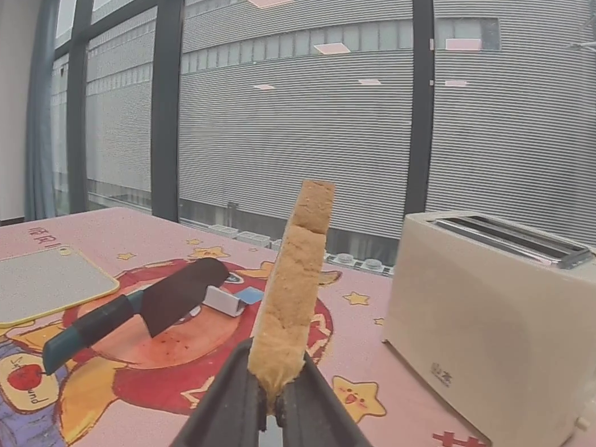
<question>Find the true width of the bread at (293, 292).</question>
<answer>1.6 cm</answer>
<question>Of the bread at (293, 292) and the toaster at (507, 325), which has the smaller depth?</question>
<answer>the bread</answer>
<question>The bread at (293, 292) is how far from the toaster at (507, 325)?</question>
<answer>20.4 cm</answer>
